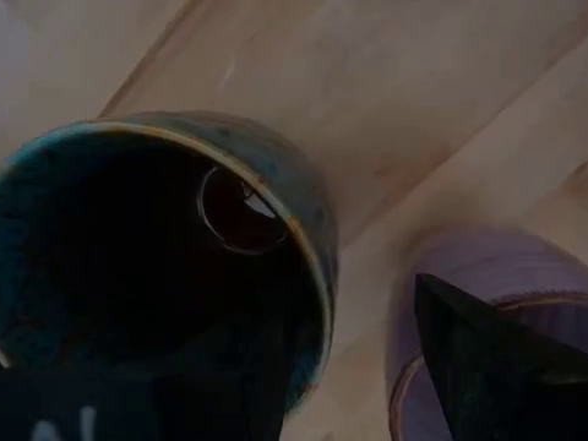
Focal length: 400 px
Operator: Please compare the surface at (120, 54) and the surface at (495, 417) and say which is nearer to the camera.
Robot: surface at (495, 417)
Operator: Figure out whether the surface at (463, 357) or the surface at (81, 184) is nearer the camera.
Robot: surface at (463, 357)
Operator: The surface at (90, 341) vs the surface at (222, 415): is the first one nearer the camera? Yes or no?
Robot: No.
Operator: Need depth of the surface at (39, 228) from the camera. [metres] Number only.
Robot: 0.111
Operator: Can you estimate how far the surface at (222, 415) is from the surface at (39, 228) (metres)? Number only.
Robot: 0.087
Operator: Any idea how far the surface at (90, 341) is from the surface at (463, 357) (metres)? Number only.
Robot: 0.102
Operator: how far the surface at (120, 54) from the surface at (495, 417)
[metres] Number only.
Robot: 0.205
